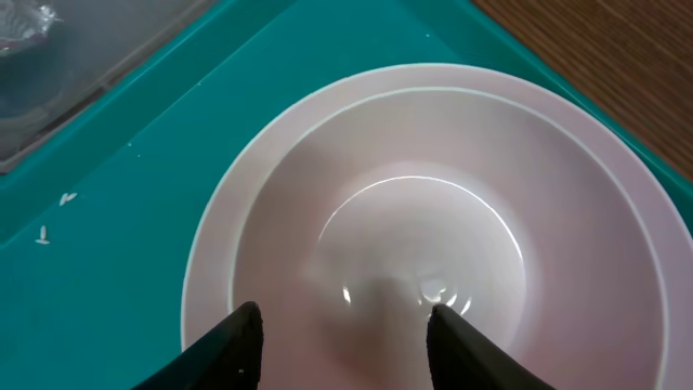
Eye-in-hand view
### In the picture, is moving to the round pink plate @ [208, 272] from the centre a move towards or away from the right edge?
away from

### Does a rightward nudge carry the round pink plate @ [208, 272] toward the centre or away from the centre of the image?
toward the centre

